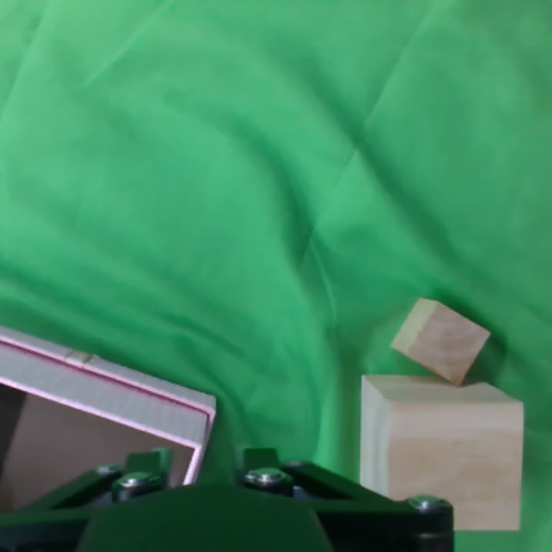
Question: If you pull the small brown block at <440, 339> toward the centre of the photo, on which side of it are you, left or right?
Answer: left

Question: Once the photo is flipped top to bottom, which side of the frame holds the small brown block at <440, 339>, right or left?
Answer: right

